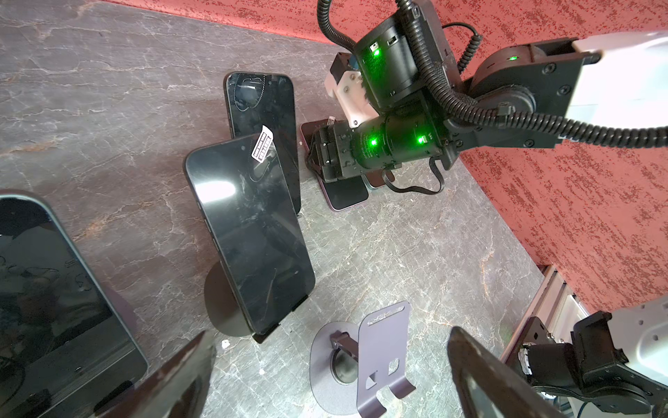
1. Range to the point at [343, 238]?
13.6 inches
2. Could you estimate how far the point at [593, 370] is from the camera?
10.6 inches
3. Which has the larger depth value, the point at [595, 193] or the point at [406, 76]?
The point at [595, 193]
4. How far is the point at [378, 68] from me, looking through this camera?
8.1 inches
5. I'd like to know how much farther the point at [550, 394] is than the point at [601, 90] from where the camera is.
7.0 inches
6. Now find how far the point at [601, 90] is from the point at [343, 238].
10.8 inches
